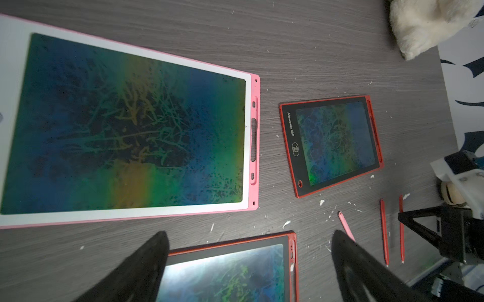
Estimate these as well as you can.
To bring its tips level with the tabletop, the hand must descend 13.4 cm.
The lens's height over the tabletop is 22.8 cm.
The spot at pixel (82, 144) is 0.0 cm above the tabletop.
